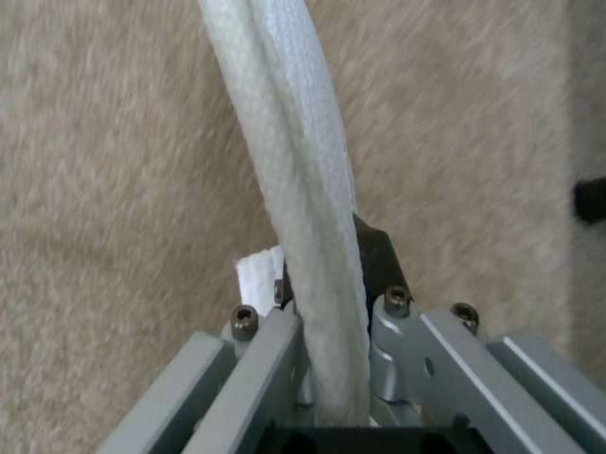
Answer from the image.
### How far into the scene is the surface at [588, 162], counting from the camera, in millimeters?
249mm

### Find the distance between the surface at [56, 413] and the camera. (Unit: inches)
5.3in

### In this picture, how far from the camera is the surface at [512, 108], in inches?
9.1in

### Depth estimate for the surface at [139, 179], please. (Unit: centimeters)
15.4cm

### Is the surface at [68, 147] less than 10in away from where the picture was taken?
yes

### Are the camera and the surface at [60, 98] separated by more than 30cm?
no

